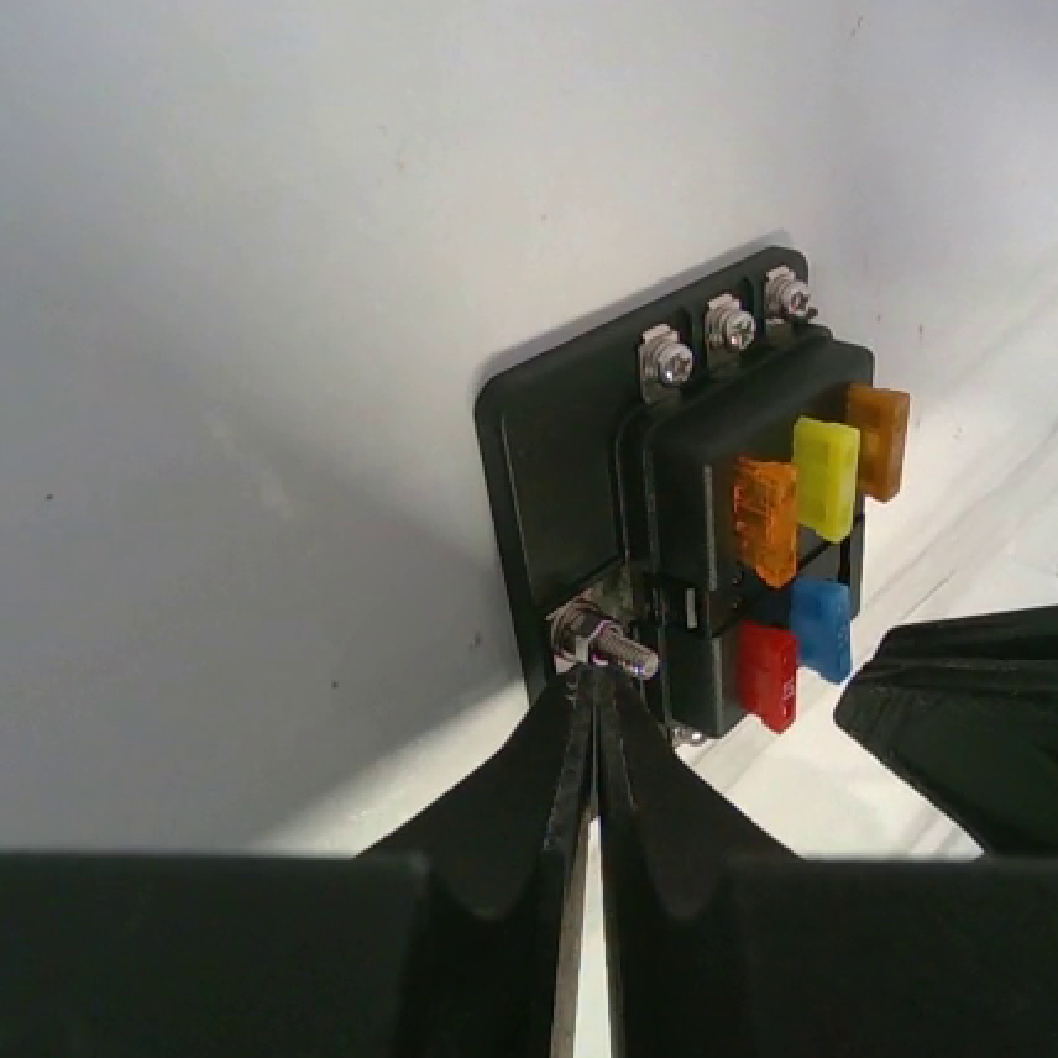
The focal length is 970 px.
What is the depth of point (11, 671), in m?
0.095
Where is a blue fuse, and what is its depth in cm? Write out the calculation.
Pixel: (821, 604)
Edges: (820, 579), (820, 676)
Span in pixels = 676 − 579 = 97 px
Actual span ≈ 1.7 cm
Distance = focal length × actual span / span in pixels = 970 × 1.7 / 97 = 17.0 cm
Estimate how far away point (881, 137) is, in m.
0.172
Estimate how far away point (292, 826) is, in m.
0.128
